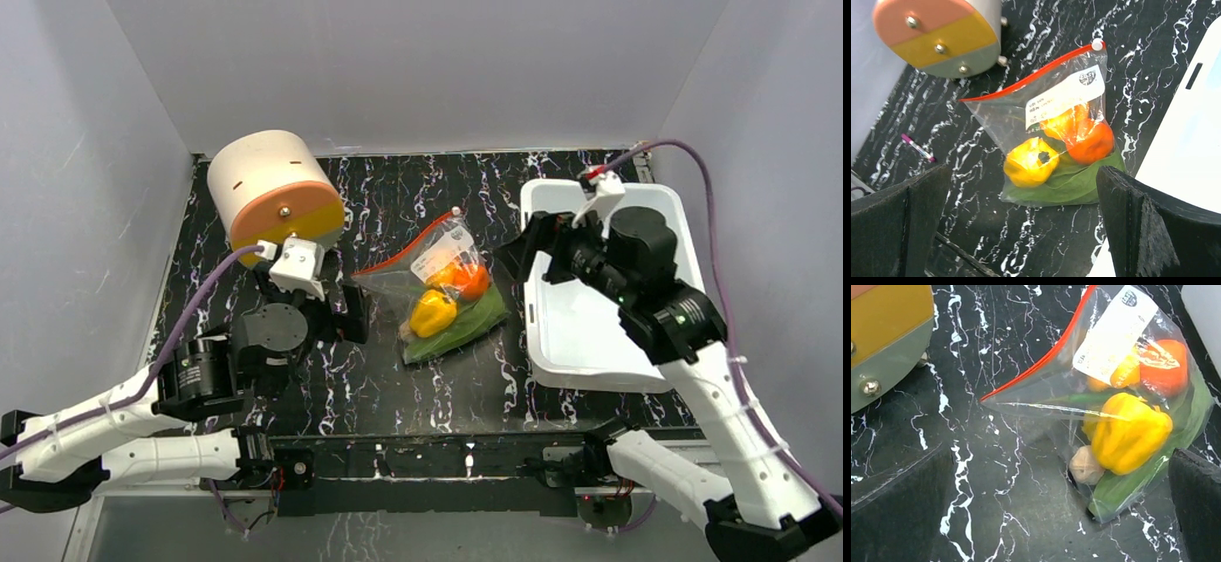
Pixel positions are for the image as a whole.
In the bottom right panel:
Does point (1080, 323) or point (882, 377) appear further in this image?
point (882, 377)

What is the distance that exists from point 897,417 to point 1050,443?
20.3 cm

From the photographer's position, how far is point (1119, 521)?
44.4 cm

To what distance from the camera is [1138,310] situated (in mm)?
427

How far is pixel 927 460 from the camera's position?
0.129 m

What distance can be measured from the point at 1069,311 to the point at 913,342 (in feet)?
0.828

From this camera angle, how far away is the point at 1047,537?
17.04 inches

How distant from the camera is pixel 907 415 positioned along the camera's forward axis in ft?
1.609

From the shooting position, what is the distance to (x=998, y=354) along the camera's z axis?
538mm

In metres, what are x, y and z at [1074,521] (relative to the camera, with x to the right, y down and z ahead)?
(0.048, 0.118, 0.442)

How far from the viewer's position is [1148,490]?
460 millimetres

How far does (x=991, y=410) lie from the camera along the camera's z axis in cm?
49.9

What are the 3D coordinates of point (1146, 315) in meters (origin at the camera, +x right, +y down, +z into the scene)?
(0.133, -0.130, 0.426)

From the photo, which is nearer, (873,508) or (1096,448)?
(873,508)

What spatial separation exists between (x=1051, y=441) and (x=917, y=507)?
369mm

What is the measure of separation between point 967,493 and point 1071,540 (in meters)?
0.136

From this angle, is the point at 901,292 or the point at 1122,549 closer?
the point at 901,292
